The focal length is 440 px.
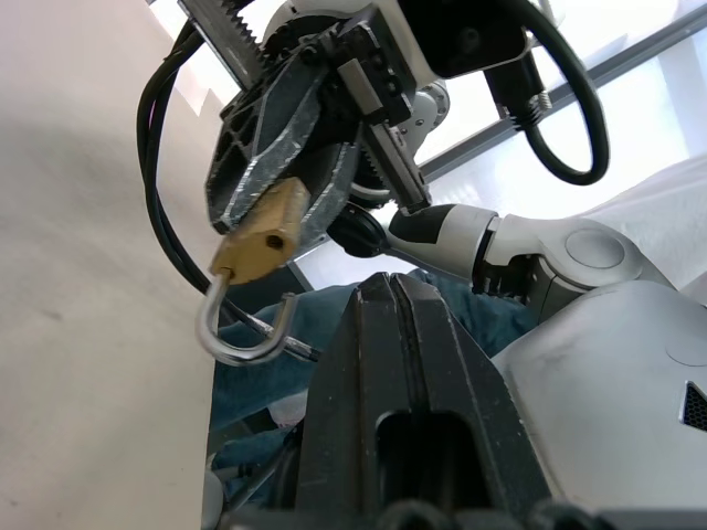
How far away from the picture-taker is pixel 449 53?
147mm

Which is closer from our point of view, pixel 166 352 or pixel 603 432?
pixel 603 432

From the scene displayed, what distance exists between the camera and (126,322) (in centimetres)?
25.1

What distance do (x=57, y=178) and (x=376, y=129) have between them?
214 mm

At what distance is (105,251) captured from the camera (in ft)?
0.87

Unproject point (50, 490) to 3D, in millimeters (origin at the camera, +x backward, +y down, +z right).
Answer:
(-169, 88, -120)

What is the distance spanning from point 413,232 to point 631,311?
17.9cm

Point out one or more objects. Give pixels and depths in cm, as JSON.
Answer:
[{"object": "brass block", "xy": [263, 233], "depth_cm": 9.8}]

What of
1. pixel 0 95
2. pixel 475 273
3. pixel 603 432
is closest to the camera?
pixel 603 432

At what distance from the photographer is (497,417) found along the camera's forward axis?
6.2 centimetres

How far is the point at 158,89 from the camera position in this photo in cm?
18.6

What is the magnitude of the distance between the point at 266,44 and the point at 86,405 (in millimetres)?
179

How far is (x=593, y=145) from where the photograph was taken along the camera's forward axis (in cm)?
14.1

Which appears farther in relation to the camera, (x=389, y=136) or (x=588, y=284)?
(x=588, y=284)

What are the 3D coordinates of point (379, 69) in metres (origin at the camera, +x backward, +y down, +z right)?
(-0.139, -0.063, 0.008)

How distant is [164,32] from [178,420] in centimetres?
51.0

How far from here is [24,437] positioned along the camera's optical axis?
171 millimetres

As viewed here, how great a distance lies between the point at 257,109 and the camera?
112 mm
